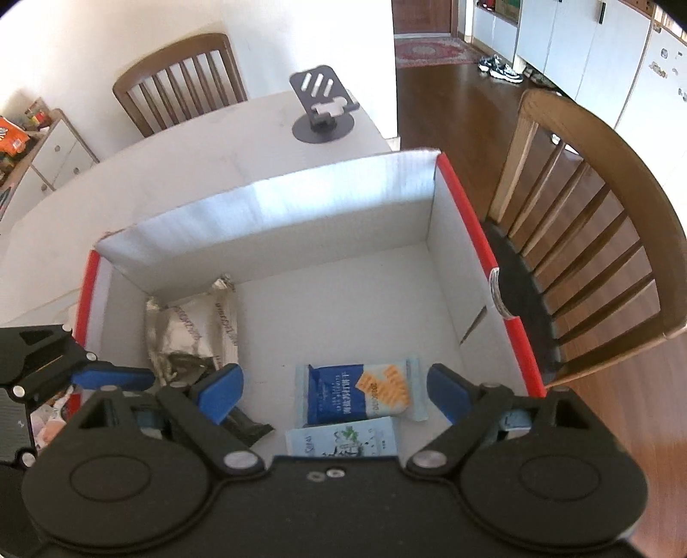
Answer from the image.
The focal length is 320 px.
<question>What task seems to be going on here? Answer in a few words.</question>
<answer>Handling snack packets in a box</answer>
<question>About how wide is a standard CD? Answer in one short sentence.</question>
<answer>A standard CD is about 12 centimetres across.</answer>
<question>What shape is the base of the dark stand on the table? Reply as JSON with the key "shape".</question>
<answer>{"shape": "round"}</answer>
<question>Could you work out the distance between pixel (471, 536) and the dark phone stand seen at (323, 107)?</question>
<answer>Roughly 38.5 centimetres</answer>
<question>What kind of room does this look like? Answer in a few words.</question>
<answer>A home dining area</answer>
